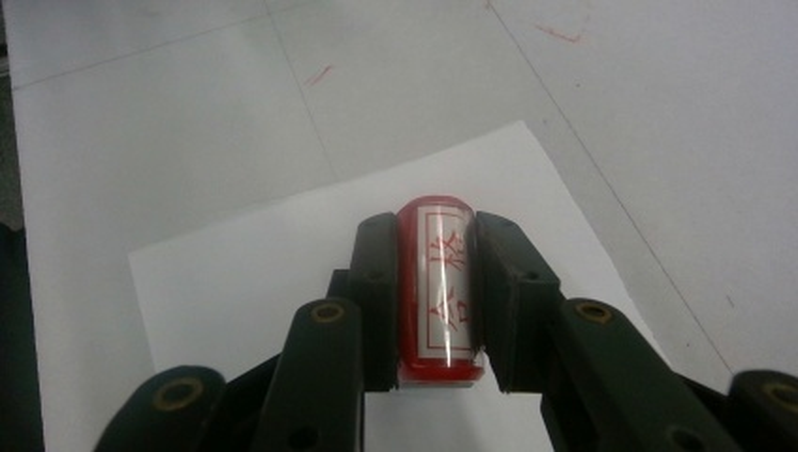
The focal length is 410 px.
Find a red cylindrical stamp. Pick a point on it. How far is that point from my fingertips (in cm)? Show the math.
Where the fingertips would meet: at (430, 249), depth ~ 11.2 cm
Red cylindrical stamp: at (439, 347), depth ~ 8.3 cm
Forward = object depth - fingertip depth = 8.3 - 11.2 = -2.9 cm
Right of the fingertips ~ -0.1 cm
Down from the fingertips ~ 1.8 cm
Straight-line distance = sqrt(forward**2 + right**2 + down**2) = sqrt((-2.9)**2 + (-0.1)**2 + 1.8**2) = 3.4 cm
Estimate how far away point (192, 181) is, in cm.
14.8
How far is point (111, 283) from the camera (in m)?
0.135
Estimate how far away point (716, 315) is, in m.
0.133
